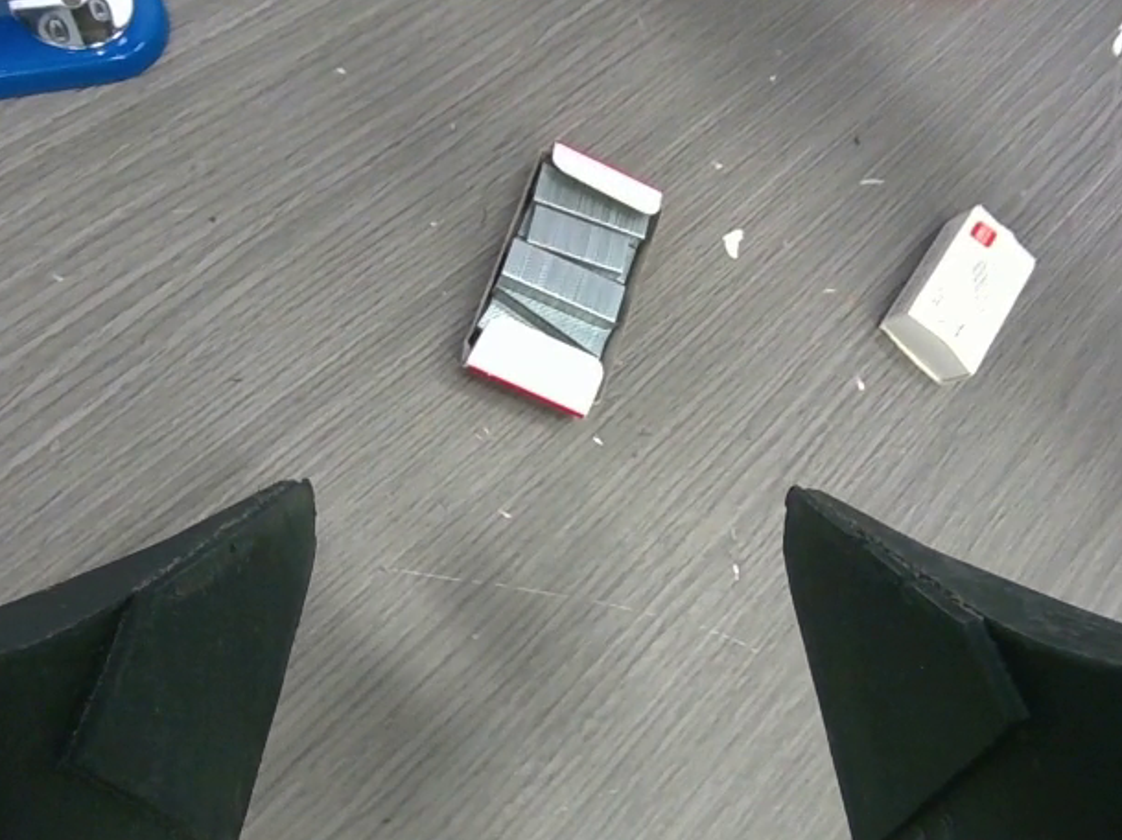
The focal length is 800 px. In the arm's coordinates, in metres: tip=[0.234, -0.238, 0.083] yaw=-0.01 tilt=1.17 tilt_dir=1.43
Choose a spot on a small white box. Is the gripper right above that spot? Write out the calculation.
Small white box: pixel (955, 303)
Going straight down, the gripper lands at: (477, 544)
Gap right in the picture ≈ 0.152 m
Gap up in the picture ≈ 0.081 m
Picture right, in the arm's axes = (cos(yaw), sin(yaw)) = (cos(-0.01), sin(-0.01)) = (1.000, -0.010)
Picture up, in the arm's axes = (-sin(yaw), cos(yaw)) = (0.010, 1.000)
Move = gap right × picture right + gap up × picture up = 0.152 × (1.000, -0.010) + 0.081 × (0.010, 1.000) = (0.153, 0.079) m
Goal = tip + move = (0.234, -0.238) + (0.153, 0.079) = (0.387, -0.159) m
Distance to move = √(0.153² + 0.079²) = 0.172 m
Lined up (within 0.02 m)? 0.172 ≥ 0.02, so no
